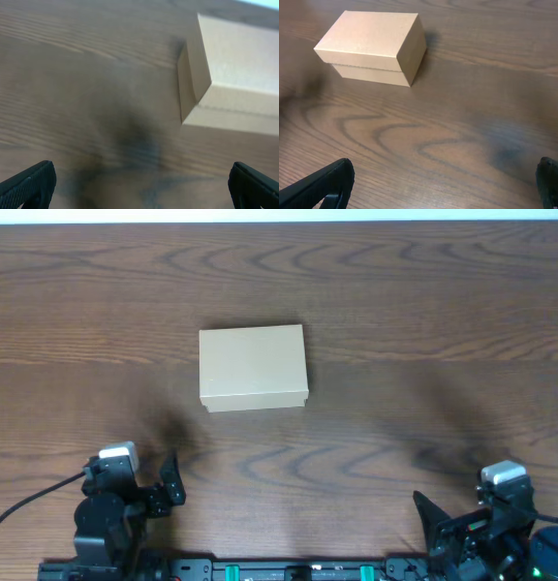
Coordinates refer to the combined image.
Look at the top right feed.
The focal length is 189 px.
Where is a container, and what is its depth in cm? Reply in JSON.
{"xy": [372, 46], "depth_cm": 36.9}
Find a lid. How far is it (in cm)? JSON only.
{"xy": [369, 35], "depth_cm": 38.9}
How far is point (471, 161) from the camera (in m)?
0.333
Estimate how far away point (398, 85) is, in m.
0.442
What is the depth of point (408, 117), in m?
0.396
